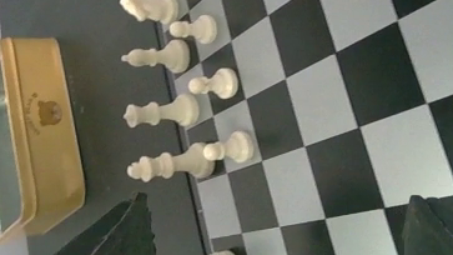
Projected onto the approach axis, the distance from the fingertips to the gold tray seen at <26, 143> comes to 294 mm.
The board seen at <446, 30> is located 98 mm from the end effector's fingertips.
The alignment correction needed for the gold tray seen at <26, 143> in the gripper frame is 228 mm to the left and 197 mm down.
